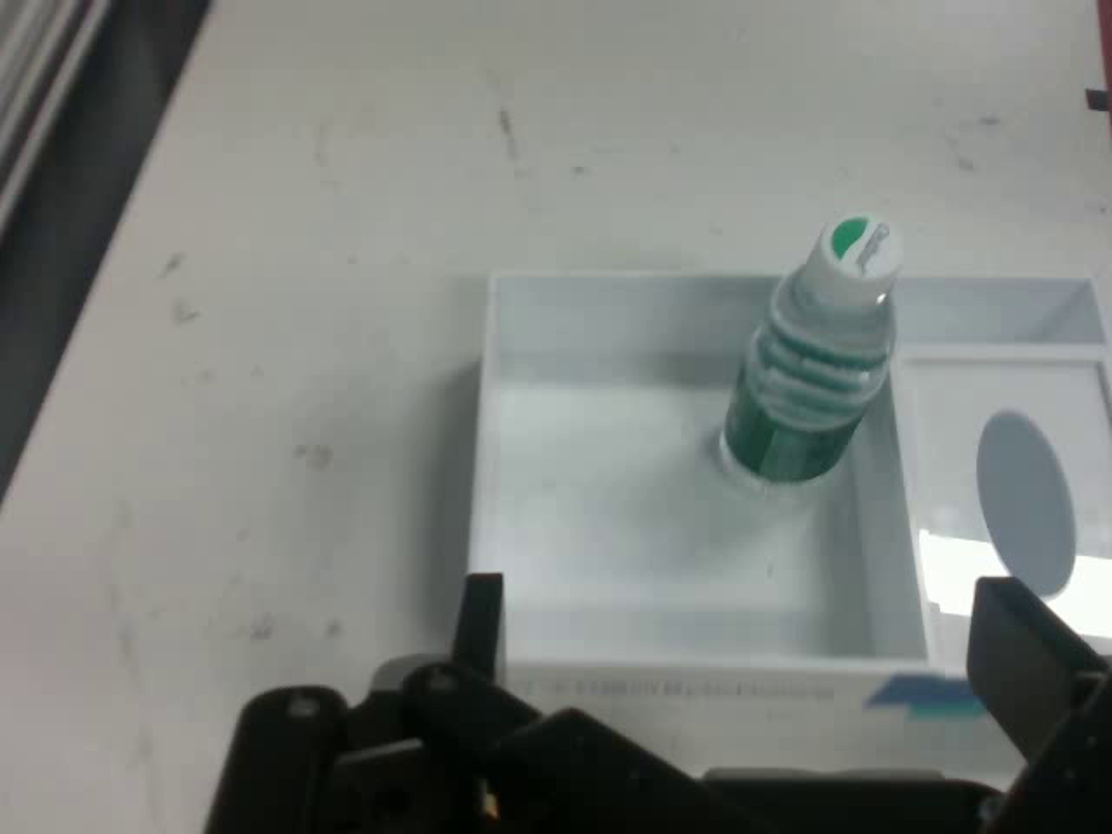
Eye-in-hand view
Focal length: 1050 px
How far off is the cap near column 855, row 261 from whoever took this picture (m)? 0.406 meters
Does the cap near column 855, row 261 stretch wider than 0.01 meters? Answer yes or no. yes
